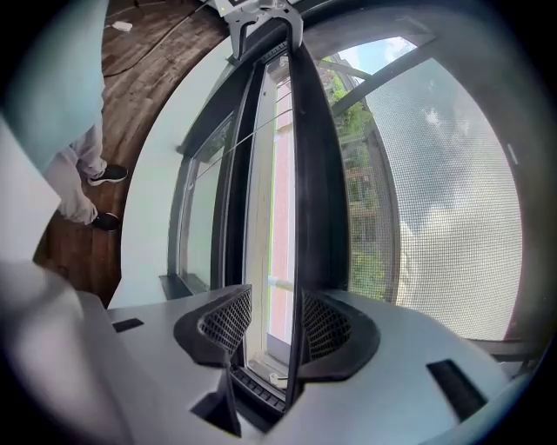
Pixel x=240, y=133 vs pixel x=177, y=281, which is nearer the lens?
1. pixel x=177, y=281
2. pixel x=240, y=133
2
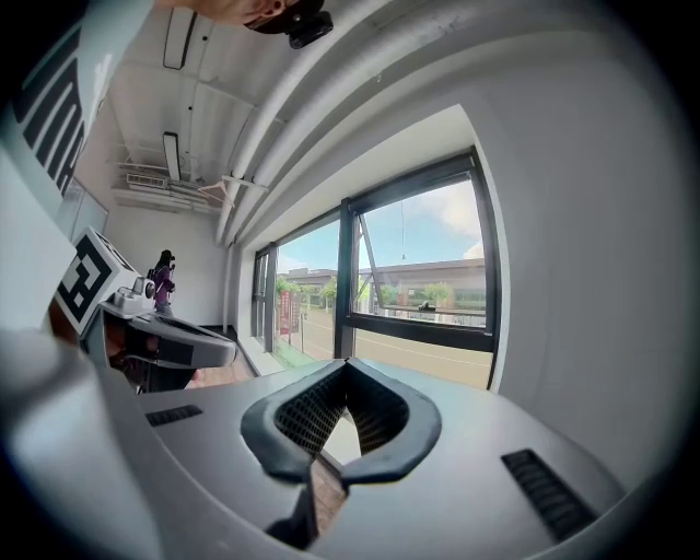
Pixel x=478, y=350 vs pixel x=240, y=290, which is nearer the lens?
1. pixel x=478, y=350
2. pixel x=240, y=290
1
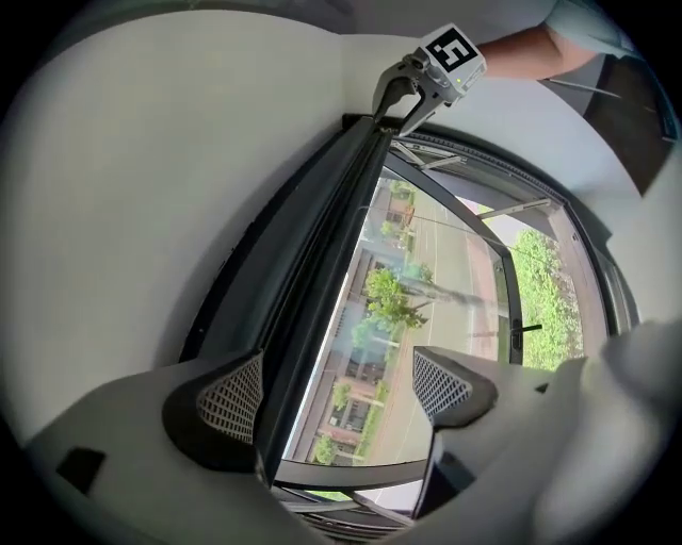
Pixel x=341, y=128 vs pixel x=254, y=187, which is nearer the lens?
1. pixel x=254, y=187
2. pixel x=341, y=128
1
